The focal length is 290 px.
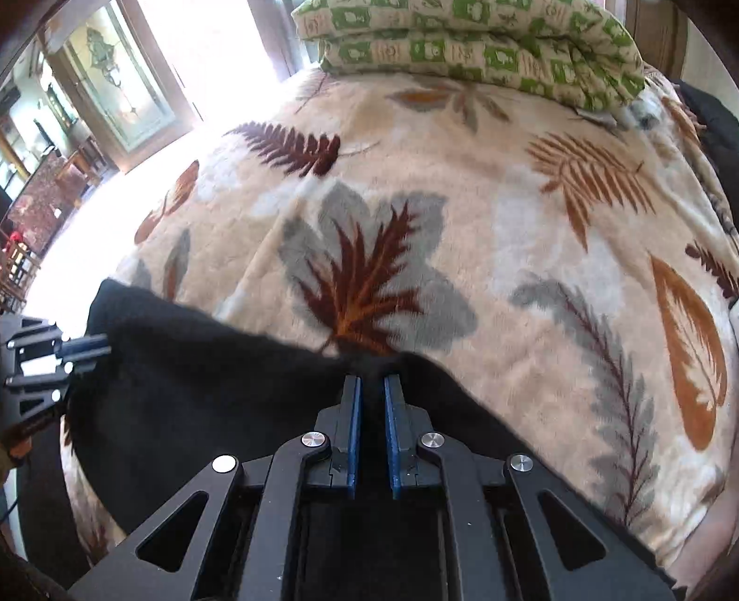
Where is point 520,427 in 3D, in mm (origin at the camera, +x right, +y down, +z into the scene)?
(76, 63, 121)

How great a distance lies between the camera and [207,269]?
19.4 cm

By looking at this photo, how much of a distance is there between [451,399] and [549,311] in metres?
0.08

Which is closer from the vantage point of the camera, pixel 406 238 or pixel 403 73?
pixel 406 238

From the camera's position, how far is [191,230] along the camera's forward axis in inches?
8.64

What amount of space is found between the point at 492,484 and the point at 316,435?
0.05 meters

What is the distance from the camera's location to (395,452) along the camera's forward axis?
7.6 cm

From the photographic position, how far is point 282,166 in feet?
0.76

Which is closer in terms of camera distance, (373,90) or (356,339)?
(356,339)

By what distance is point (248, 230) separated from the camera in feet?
0.67

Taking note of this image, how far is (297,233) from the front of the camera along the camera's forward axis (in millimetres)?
195

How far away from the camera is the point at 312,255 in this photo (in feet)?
0.61

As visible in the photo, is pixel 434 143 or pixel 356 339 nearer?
pixel 356 339

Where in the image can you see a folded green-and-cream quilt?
(488, 47)

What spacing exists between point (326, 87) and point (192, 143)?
5.016ft

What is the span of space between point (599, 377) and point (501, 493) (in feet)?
0.37

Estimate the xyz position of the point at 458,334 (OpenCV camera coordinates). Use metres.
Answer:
(0.048, 0.018, 0.149)

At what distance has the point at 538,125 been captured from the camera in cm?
22.2
